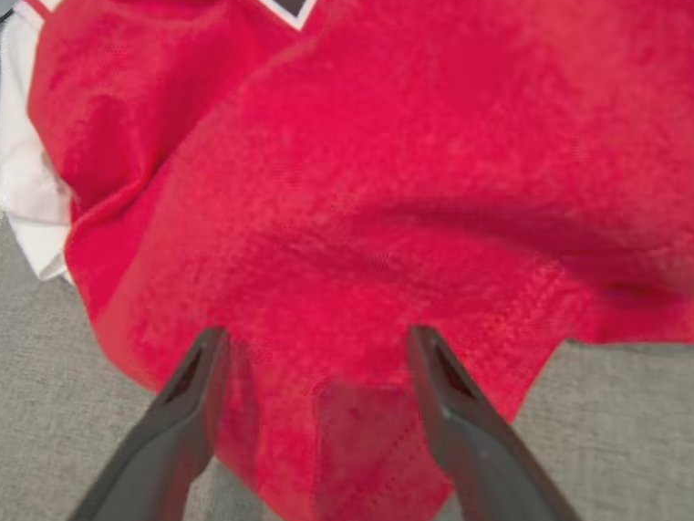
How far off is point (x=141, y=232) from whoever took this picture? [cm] roughly 13.4 cm
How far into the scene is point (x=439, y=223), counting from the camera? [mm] roughly 103 mm
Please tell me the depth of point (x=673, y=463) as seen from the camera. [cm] roughly 10.9 cm
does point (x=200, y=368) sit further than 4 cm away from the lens yes
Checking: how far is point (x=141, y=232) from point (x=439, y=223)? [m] roughly 0.088 m
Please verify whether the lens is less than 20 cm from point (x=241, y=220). yes
